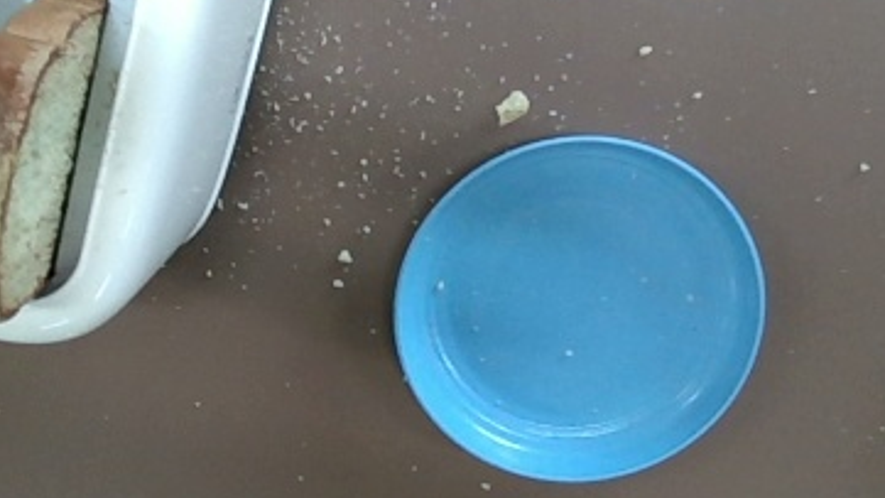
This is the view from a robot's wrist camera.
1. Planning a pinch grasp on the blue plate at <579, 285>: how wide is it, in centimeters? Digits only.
20
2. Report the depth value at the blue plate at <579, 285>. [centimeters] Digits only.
53
